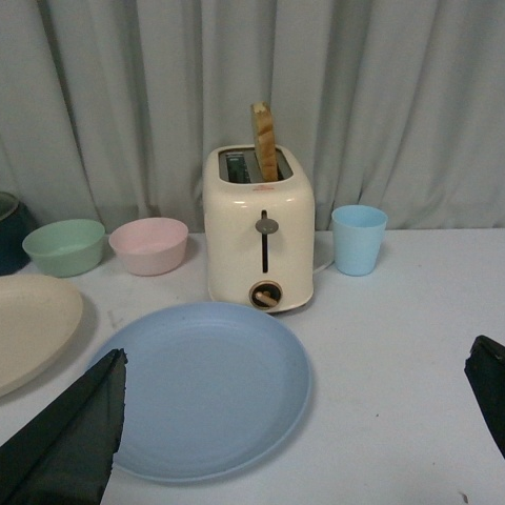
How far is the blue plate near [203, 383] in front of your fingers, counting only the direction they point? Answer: About 230 millimeters, forward only.
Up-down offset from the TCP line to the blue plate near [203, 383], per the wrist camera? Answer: Just 256 millimeters down.
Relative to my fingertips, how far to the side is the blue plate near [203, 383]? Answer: Should be 52 millimeters to the left.
